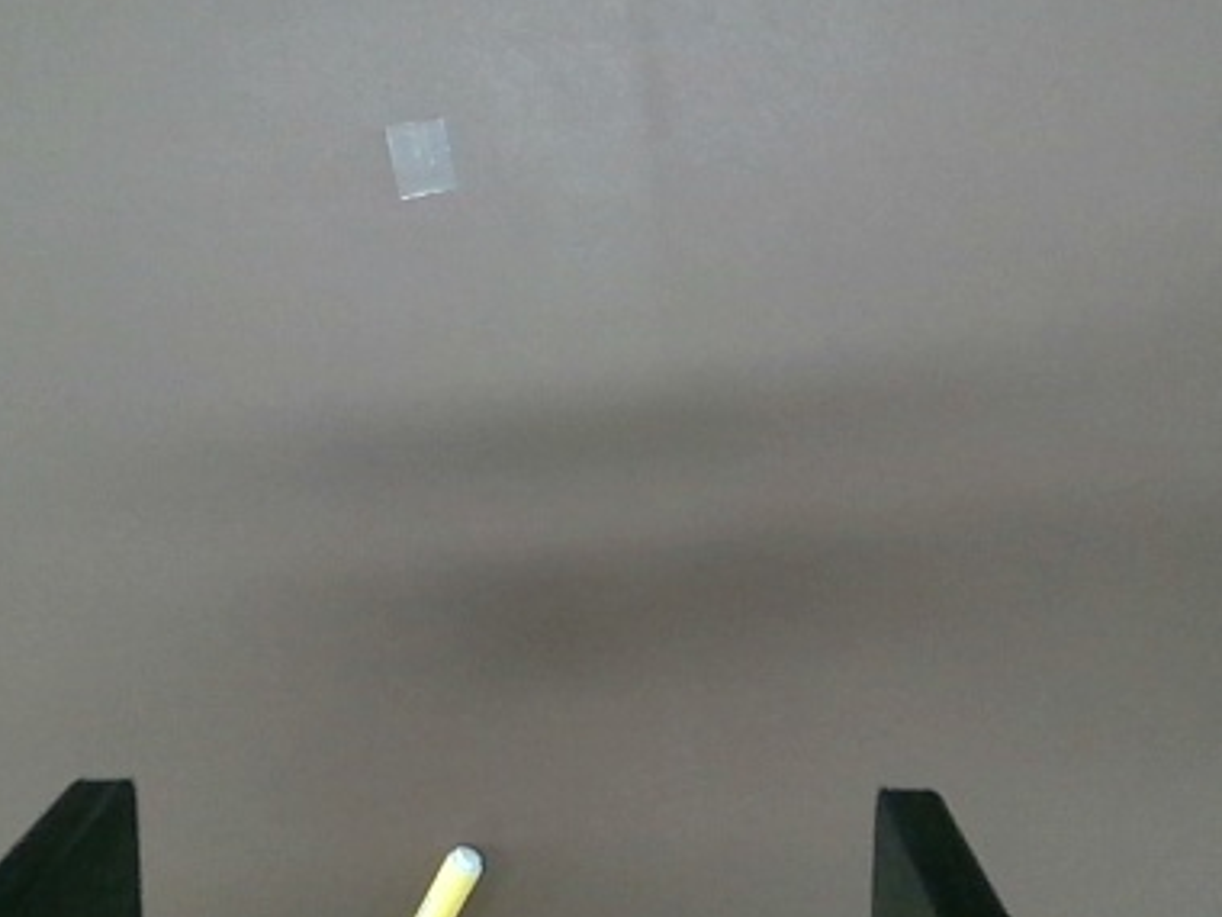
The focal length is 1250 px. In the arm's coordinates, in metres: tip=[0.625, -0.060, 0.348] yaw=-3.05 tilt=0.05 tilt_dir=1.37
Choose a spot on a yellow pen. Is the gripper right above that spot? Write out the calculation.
Yellow pen: pixel (455, 883)
Where the gripper would land: (576, 380)
Offset right in the image ≈ -0.055 m
Offset up in the image ≈ -0.216 m
Image right, in the arm's axes = (cos(yaw), sin(yaw)) = (cos(-3.05), sin(-3.05)) = (-0.996, -0.091)
Image up, in the arm's axes = (-sin(yaw), cos(yaw)) = (0.091, -0.996)
Move = offset right × image right + offset up × image up = -0.055 × (-0.996, -0.091) + (-0.216) × (0.091, -0.996) = (0.035, 0.220) m
Goal = tip + move = (0.625, -0.060) + (0.035, 0.220) = (0.660, 0.160) m
Distance to move = √(0.035² + 0.220²) = 0.223 m
Lined up (within 0.02 m)? 0.223 ≥ 0.02, so no
